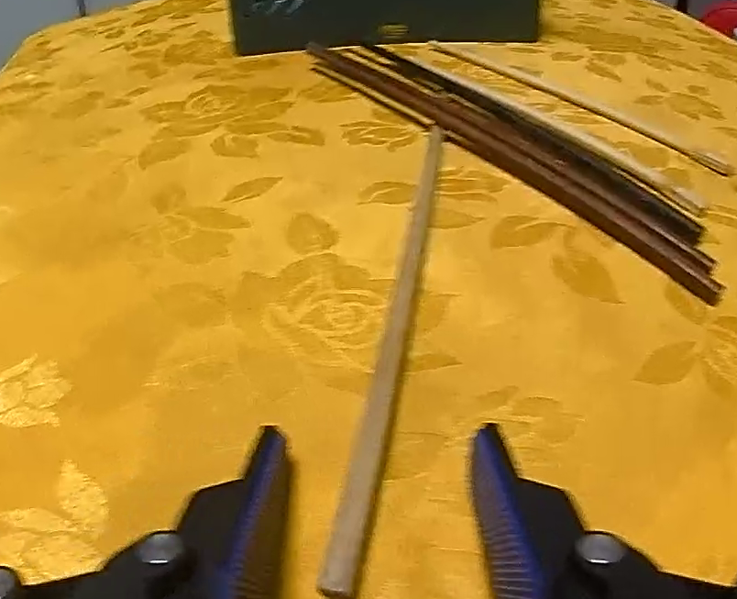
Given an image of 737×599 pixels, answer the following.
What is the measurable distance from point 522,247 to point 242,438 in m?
0.11

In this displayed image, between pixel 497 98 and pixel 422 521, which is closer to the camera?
pixel 422 521

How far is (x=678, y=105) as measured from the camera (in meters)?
0.28

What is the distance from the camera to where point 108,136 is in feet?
0.86

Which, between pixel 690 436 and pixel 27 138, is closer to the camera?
pixel 690 436

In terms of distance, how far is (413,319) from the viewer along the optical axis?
0.532ft

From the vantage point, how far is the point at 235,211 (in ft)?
0.67

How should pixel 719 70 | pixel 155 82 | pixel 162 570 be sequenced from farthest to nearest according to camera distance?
pixel 719 70 → pixel 155 82 → pixel 162 570

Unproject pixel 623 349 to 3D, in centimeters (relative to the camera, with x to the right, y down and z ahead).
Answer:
(7.3, 1.4, 15.1)

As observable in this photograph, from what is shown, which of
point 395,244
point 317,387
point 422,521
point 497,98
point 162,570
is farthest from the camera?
point 497,98

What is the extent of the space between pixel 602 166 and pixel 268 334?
150 millimetres

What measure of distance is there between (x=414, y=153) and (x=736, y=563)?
19.2 cm

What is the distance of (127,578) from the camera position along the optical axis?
7.0 cm

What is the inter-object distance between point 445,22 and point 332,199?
205mm

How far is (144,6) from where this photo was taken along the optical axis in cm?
48.3

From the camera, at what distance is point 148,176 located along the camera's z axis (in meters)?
0.23

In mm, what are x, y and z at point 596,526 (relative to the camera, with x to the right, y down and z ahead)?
(51, 51, 113)

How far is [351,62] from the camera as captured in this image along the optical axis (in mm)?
291

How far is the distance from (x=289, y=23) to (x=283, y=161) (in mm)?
153

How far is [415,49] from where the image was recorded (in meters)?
0.34

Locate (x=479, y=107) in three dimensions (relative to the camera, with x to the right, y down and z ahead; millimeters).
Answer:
(52, -91, 253)

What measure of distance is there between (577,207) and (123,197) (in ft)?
0.59

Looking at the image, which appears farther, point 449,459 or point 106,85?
point 106,85
